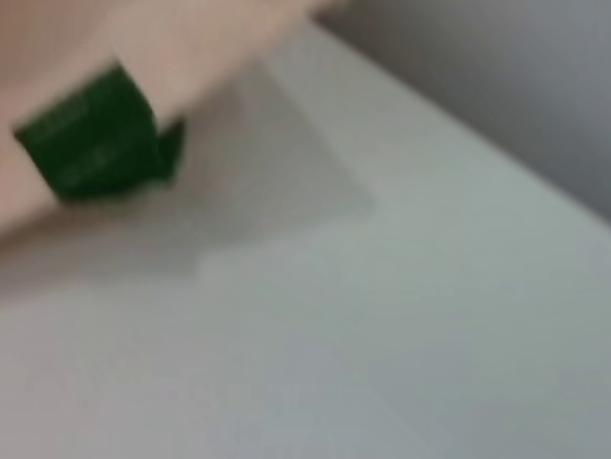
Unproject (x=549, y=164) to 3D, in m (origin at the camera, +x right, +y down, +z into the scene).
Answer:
(0.102, -0.027, 0.408)

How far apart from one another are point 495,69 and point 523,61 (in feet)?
0.052

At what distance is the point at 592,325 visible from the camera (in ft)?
1.075

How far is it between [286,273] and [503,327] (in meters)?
0.075

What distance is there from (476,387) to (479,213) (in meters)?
0.081

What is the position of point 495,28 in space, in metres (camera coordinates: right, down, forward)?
(0.077, -0.082, 0.401)

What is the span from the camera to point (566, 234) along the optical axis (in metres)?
0.358

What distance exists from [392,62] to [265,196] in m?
0.128

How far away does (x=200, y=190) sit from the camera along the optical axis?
359 mm

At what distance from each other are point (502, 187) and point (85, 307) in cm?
16.0

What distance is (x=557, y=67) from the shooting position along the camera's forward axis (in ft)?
1.262

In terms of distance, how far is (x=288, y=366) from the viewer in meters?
0.307

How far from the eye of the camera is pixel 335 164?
14.79 inches

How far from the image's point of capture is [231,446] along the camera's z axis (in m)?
0.286

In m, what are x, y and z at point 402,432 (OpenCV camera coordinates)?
(0.029, 0.061, 0.293)

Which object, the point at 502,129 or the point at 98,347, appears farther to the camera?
the point at 502,129

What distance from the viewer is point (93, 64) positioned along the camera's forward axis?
13.49 inches

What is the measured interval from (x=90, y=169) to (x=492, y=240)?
0.465 ft

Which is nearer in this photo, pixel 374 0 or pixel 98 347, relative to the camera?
pixel 98 347

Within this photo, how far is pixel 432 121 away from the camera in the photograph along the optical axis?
15.68 inches

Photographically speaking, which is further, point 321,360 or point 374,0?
point 374,0
